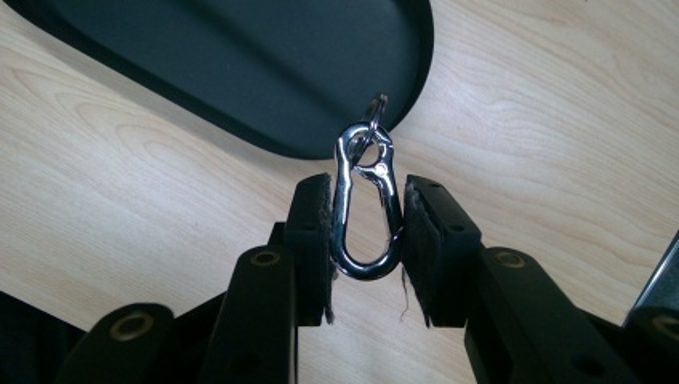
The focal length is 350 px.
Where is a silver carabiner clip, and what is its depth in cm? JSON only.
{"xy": [343, 258], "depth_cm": 9.3}
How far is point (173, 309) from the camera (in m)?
0.248
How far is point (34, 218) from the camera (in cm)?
24.0
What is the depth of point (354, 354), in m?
0.259
